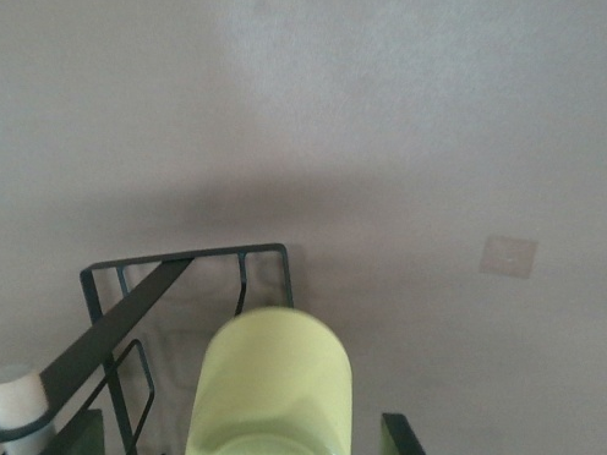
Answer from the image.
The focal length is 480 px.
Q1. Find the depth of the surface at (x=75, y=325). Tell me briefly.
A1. The depth is 0.309 m.

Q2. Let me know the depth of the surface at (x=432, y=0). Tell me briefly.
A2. 0.260 m from the camera.

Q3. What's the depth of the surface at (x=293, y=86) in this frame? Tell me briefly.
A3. That's 0.272 m.

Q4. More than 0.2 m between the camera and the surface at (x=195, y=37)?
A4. yep

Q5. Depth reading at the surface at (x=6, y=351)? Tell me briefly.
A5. That's 0.316 m.

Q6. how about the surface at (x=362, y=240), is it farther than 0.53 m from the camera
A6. nope

